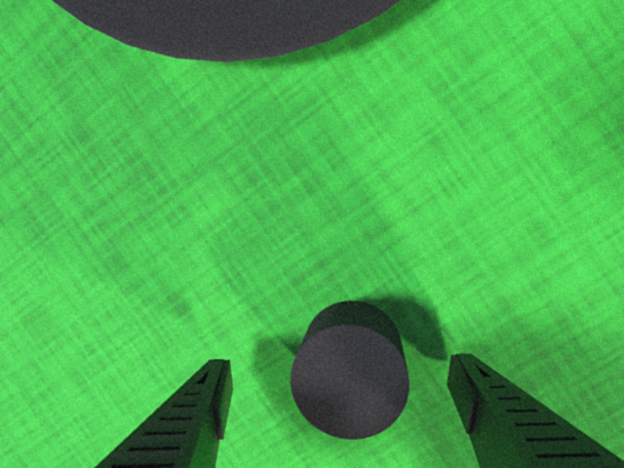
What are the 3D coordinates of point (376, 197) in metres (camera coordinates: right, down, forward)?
(0.022, -0.012, 0.153)

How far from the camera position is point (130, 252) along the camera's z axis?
0.543 ft

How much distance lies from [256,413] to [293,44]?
5.02 inches

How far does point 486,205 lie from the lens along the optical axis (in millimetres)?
149

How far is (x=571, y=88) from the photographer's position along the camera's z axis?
0.142 m

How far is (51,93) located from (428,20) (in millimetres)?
134

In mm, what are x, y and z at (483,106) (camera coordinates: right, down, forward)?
(55, -41, 146)

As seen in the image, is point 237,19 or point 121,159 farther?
point 121,159

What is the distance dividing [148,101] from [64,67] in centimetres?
3.4

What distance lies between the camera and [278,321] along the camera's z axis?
161 mm

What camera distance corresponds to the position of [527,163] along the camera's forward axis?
0.478 ft

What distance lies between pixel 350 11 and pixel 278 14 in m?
0.022

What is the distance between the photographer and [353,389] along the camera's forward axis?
13.1cm

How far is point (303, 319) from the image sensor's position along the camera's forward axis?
160 millimetres

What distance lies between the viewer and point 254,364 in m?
0.164

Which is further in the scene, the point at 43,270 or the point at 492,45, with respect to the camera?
the point at 43,270
